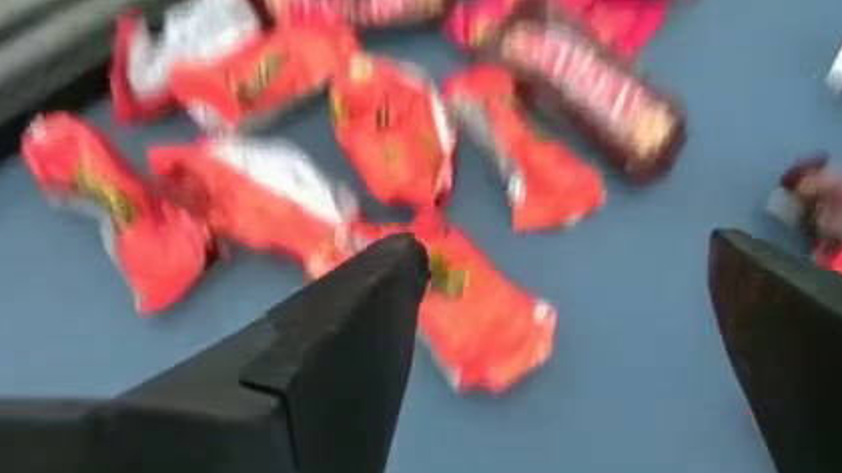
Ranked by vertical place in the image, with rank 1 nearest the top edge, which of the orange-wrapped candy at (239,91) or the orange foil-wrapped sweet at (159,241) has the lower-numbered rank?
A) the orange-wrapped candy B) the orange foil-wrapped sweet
A)
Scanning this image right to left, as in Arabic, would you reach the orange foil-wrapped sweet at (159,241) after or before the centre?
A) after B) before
A)
